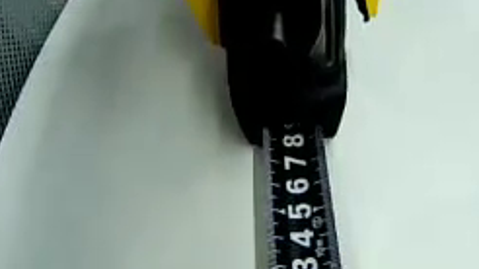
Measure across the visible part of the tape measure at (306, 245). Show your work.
True size: about 2.2 cm
Opposite edges: (269, 248), (337, 243)
Apparent size = sqrt((337 - 269)^2 + (248 - 243)^2) = 68 px
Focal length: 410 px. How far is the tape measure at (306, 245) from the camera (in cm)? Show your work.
Depth = focal length * true size / apparent size = 410 * 2.2 / 68 = 13.3 cm
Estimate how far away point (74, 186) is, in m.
0.157
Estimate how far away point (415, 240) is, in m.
0.140
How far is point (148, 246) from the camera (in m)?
0.140
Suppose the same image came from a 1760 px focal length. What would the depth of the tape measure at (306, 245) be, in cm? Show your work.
Depth = focal length * true size / apparent size = 1760 * 2.2 / 68 = 56.9 cm
